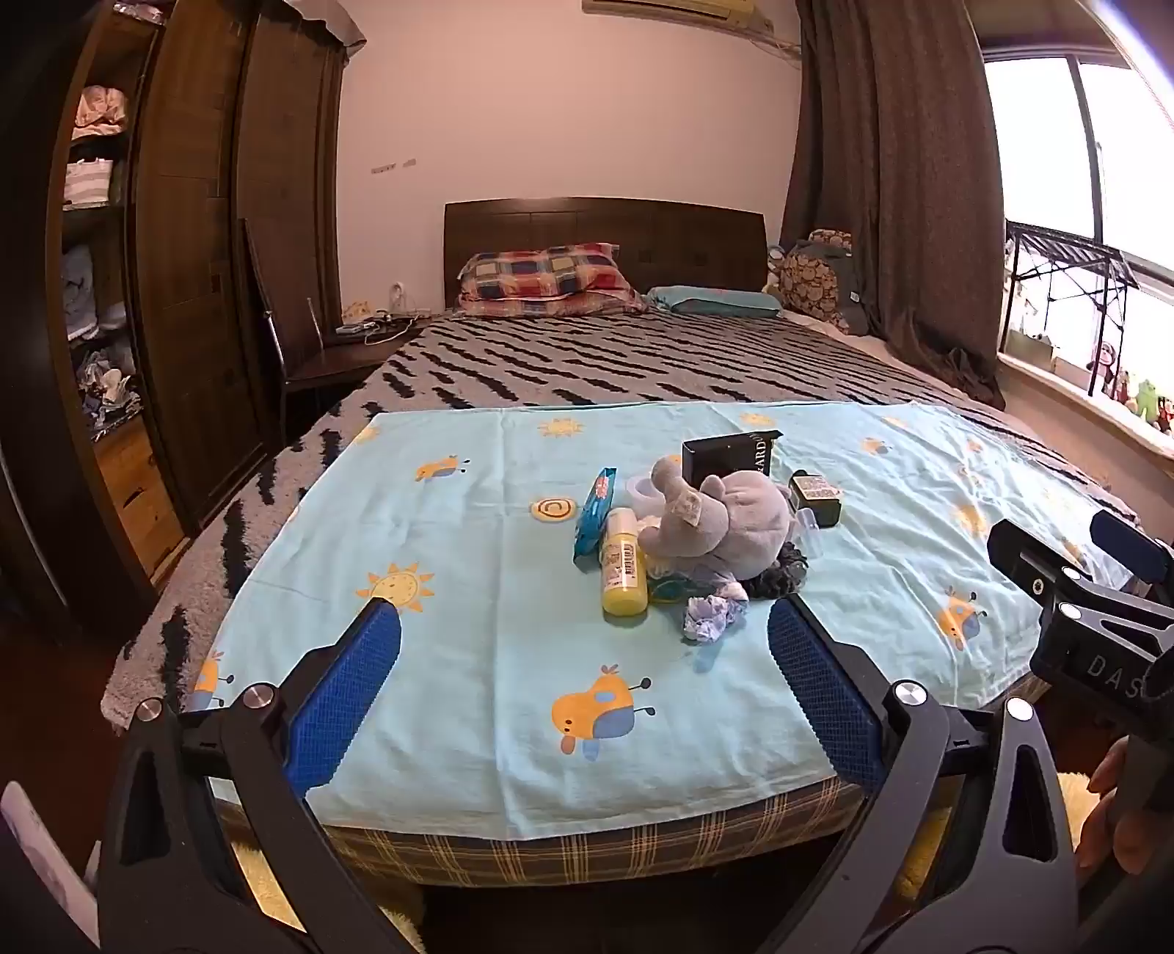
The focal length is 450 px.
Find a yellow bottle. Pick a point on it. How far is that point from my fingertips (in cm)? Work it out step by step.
Where the fingertips would meet: at (586, 590), depth ≈ 13.1 cm
Yellow bottle: at (624, 569), depth ≈ 30.0 cm
Forward = object depth - fingertip depth = 30.0 - 13.1 = 16.9 cm
Right of the fingertips ≈ 2.6 cm
Down from the fingertips ≈ 3.1 cm
Straight-line distance = √(forward² + right² + down²) = √(16.9² + 2.6² + 3.1²) = 17.4 cm
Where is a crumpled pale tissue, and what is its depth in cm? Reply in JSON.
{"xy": [712, 617], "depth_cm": 26.6}
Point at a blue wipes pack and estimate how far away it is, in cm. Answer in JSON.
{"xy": [595, 518], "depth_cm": 34.0}
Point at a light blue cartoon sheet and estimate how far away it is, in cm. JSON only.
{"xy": [456, 588], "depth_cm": 32.4}
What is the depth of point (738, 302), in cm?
165.4
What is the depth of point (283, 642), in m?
0.25
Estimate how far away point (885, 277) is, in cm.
124.8
